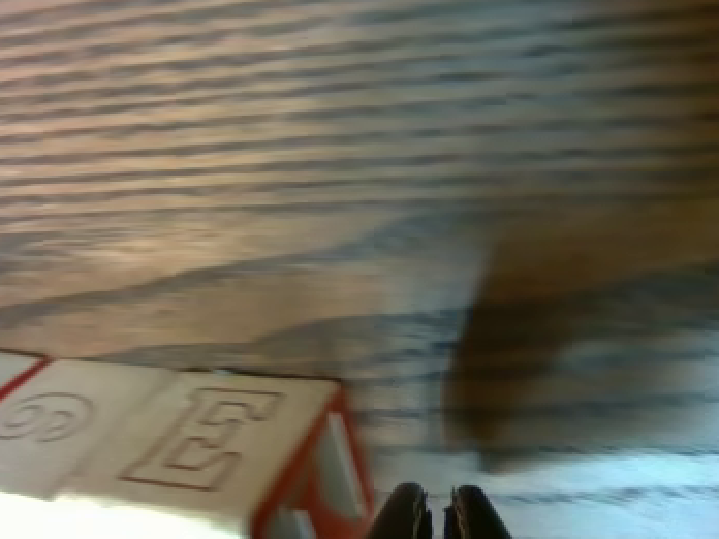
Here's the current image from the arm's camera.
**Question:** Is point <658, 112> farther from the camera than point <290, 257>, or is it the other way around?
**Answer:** point <290, 257>

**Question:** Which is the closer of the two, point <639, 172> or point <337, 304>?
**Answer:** point <639, 172>

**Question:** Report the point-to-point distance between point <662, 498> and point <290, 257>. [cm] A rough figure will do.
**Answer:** 6 centimeters

